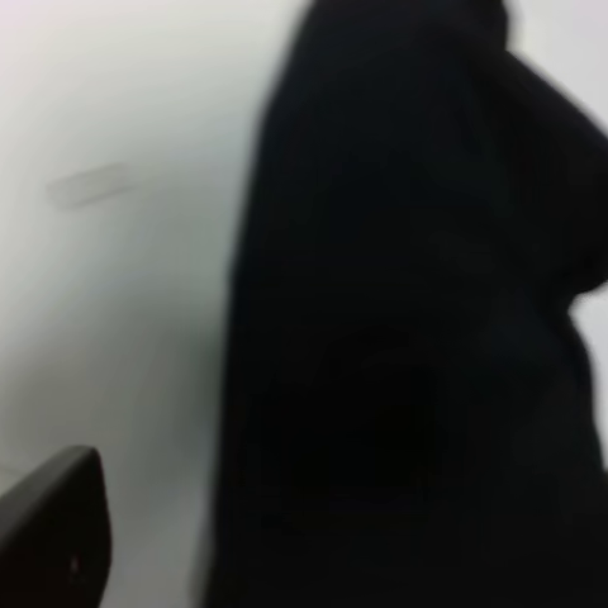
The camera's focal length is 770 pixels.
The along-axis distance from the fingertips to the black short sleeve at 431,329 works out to 14.7 cm.
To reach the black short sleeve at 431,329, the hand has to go right.
